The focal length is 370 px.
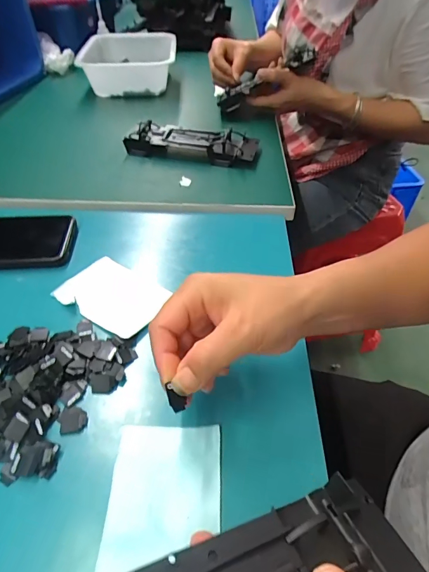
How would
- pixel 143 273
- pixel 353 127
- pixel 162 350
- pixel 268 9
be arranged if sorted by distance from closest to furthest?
pixel 162 350 → pixel 143 273 → pixel 353 127 → pixel 268 9

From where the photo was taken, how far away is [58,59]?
774 mm

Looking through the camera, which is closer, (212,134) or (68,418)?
(68,418)

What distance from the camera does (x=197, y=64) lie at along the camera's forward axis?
87.3 centimetres

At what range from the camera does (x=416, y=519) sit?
0.307 m

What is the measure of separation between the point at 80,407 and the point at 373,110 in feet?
2.124

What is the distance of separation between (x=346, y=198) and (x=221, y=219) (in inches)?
17.33

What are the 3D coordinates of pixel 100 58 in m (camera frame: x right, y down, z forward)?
(-0.227, -0.454, 0.744)

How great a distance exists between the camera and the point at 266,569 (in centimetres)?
16.8

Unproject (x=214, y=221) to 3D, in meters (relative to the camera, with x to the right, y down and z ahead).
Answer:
(0.000, -0.079, 0.452)

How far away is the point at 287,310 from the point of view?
24.1 cm

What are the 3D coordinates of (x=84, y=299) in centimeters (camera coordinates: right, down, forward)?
(-12.4, 1.3, 35.6)

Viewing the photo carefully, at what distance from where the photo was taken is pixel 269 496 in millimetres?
239

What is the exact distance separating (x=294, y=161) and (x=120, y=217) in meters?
0.484

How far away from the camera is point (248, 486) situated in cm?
24.3

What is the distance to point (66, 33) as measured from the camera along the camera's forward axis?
2.970 ft

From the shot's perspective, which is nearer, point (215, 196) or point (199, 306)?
point (199, 306)

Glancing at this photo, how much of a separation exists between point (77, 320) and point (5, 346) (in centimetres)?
6.1

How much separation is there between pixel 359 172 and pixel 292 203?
1.289 feet

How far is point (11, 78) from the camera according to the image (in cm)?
80.1

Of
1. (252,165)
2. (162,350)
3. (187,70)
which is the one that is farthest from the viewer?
(187,70)

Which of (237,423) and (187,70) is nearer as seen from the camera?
(237,423)

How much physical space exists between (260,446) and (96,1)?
38.88 inches
